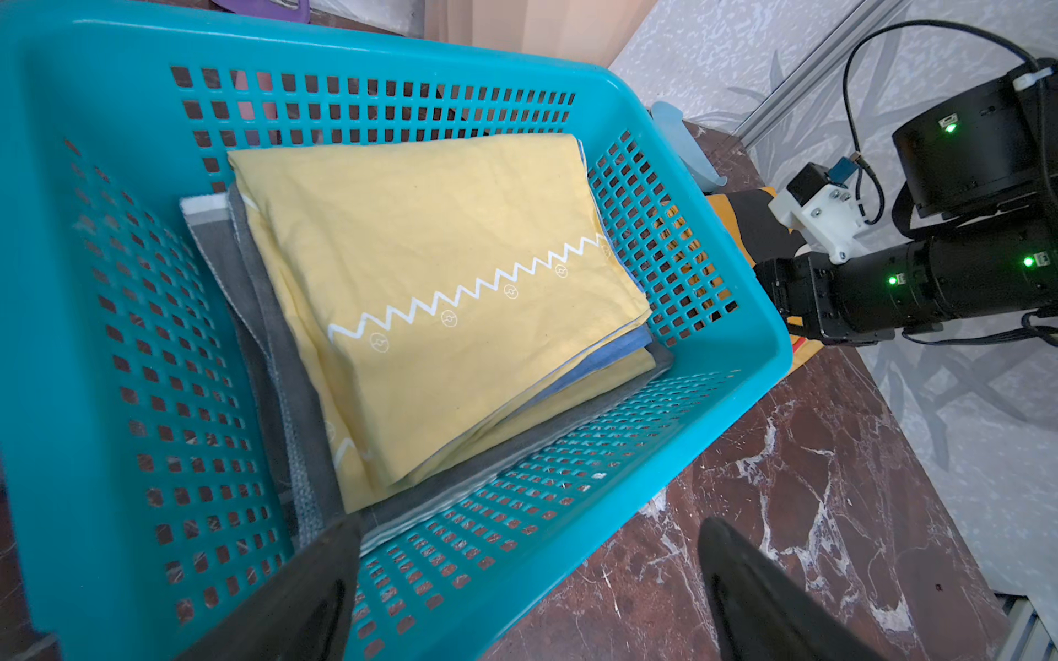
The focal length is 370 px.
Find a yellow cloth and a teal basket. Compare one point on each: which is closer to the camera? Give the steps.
Yellow cloth: at (446, 274), depth ≈ 23.2 cm
Teal basket: at (138, 88), depth ≈ 15.6 cm
Compare the depths: 15.6 < 23.2
Answer: teal basket
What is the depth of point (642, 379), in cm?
28.8
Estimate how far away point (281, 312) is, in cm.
19.7
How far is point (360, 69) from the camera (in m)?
0.201
